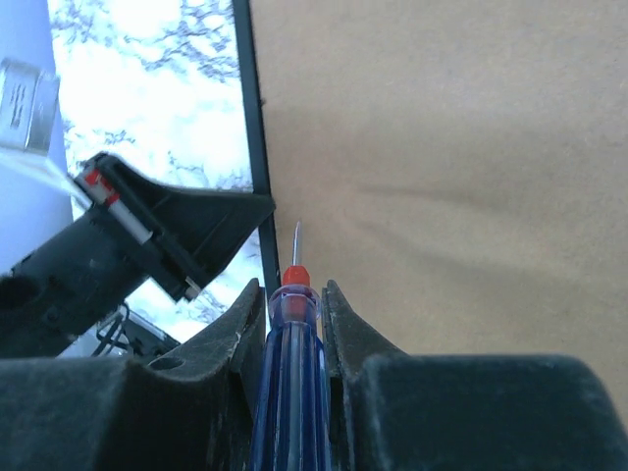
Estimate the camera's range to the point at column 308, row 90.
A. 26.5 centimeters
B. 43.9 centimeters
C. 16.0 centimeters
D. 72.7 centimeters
A.
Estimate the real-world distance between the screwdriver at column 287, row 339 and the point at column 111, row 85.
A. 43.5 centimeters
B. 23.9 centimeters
A.
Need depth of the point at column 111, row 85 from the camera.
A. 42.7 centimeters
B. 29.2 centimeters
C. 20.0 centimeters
A.
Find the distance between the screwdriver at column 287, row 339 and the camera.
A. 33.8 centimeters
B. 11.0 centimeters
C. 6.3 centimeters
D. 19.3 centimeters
B.
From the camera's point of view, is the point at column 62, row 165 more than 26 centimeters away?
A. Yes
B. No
A.
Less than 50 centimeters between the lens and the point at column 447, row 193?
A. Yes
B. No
A.
